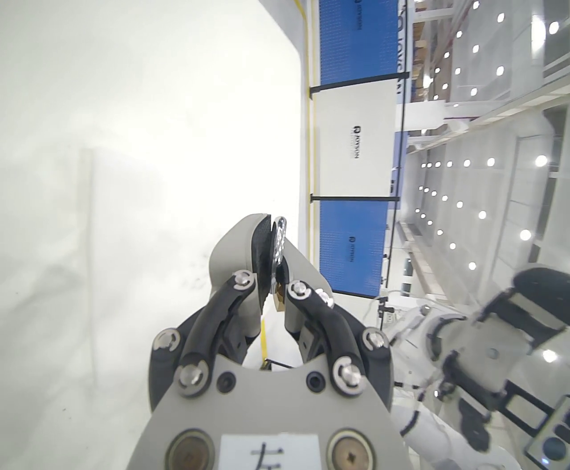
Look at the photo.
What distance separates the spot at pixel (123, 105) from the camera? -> 16.4 cm.
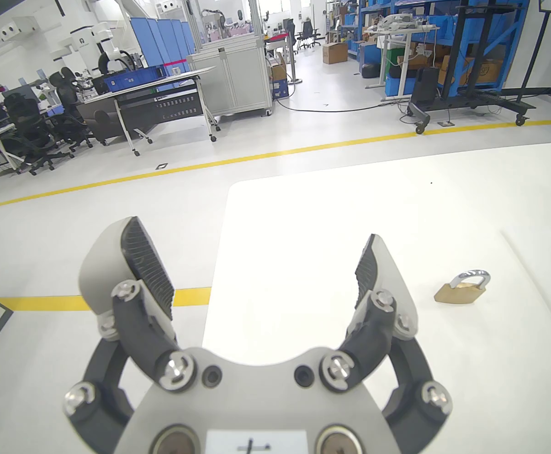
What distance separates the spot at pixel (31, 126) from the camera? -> 279.4 cm.
